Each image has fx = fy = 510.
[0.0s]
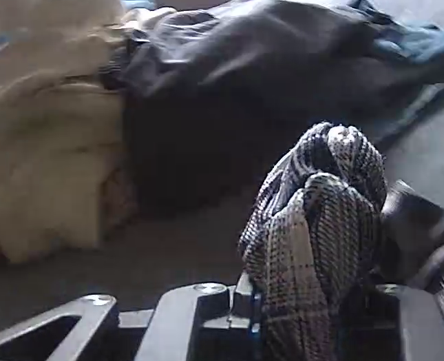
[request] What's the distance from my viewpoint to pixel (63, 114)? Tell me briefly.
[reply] I'd estimate 58.4 cm.
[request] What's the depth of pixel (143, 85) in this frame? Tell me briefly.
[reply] Pixel (143, 85) sits about 52.7 cm away.
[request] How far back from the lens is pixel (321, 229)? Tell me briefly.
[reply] Depth: 10.1 cm.
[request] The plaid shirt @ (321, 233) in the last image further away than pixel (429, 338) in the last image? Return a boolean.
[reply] True
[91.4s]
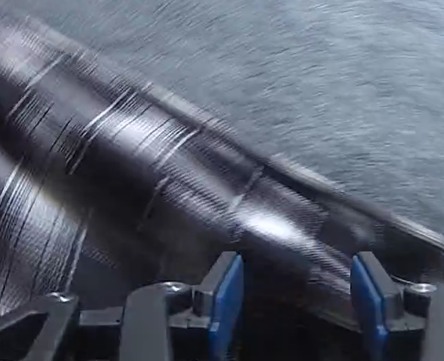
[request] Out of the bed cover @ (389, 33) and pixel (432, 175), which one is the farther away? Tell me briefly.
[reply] The bed cover @ (389, 33) is farther.
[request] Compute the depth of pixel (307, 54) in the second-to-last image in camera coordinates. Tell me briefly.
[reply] Somewhere near 52.5 cm.
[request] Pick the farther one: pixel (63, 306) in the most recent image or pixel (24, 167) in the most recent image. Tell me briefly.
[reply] Pixel (24, 167) in the most recent image sits farther back.
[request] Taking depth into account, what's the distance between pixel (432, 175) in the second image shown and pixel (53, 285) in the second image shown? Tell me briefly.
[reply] It's about 20.2 cm.
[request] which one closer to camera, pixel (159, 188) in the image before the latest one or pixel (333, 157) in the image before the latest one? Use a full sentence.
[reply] The closer one is pixel (333, 157) in the image before the latest one.
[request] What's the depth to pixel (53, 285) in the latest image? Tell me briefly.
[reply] Close to 14.7 cm.
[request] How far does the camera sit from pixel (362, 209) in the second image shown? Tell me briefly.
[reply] Roughly 22.5 cm from the viewpoint.
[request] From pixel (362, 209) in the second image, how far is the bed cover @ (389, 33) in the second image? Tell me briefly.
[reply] About 16.4 cm.
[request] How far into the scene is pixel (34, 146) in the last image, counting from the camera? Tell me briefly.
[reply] Close to 17.0 cm.
